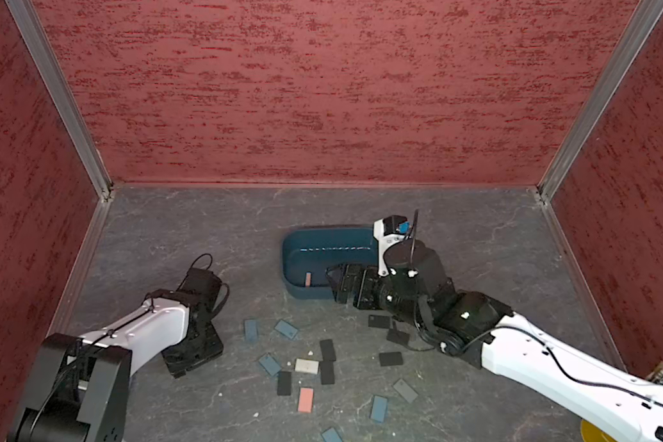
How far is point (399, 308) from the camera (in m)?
0.644
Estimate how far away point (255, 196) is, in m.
1.217
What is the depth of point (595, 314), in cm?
106.2
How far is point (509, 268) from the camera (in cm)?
107.9
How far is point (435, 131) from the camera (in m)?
1.119
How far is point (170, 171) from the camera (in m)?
1.233
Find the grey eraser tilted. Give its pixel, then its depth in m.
(400, 386), 0.891 m
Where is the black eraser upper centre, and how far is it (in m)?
(327, 346), 0.948 m
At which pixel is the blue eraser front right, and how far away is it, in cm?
(380, 405), 86.6 cm
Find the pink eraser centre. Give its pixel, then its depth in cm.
(306, 394), 88.1 cm
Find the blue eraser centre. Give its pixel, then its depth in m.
(270, 365), 0.917 m
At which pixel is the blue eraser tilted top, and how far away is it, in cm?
(285, 328), 96.9 cm
